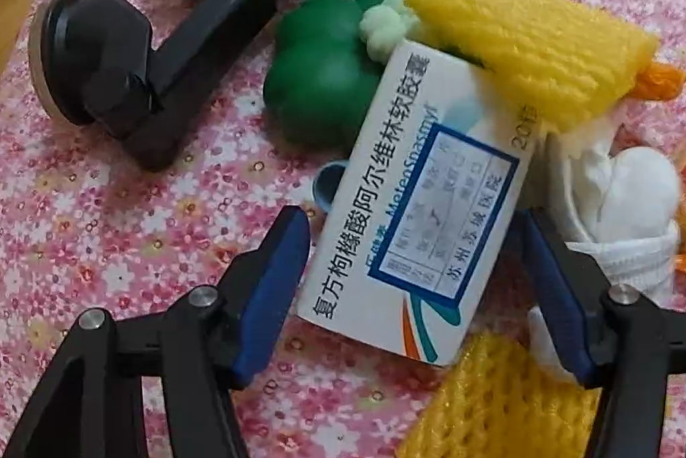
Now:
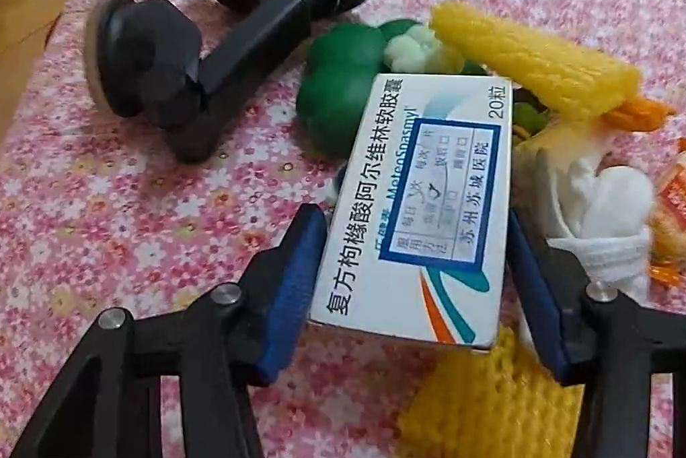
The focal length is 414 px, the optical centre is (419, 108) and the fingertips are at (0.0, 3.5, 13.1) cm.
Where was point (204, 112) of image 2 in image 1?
[160, 113]
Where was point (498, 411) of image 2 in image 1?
[508, 435]
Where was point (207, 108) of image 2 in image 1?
[162, 108]
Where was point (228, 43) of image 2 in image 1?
[180, 32]
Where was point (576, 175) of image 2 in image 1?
[589, 164]
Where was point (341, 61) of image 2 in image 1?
[313, 37]
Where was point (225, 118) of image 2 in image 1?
[188, 115]
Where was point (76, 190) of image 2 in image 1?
[41, 210]
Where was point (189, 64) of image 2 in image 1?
[138, 62]
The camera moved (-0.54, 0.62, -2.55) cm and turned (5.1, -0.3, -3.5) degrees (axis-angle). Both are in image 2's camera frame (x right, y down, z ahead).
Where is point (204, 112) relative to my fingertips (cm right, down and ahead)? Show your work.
In image 1: (160, 113)
Lens distortion: too large to triangulate
Depth ≈ 15.6 cm
Right of the camera ≈ -8.9 cm
Down from the camera ≈ 0.2 cm
From the fingertips = (right, down, depth) - fingertips = (-8.9, 0.2, 15.6) - (0.0, 3.5, 13.1) = (-8.9, -3.3, 2.5) cm
If I closed now, would that point be between the fingertips? no
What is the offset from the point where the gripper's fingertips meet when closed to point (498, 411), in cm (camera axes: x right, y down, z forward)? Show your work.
In image 1: (508, 435)
Lens distortion: too large to triangulate
Depth ≈ 10.7 cm
Right of the camera ≈ 2.6 cm
Down from the camera ≈ 9.9 cm
From the fingertips = (right, down, depth) - fingertips = (2.6, 9.9, 10.7) - (0.0, 3.5, 13.1) = (2.6, 6.4, -2.4) cm
If I closed now, would that point be between the fingertips? no
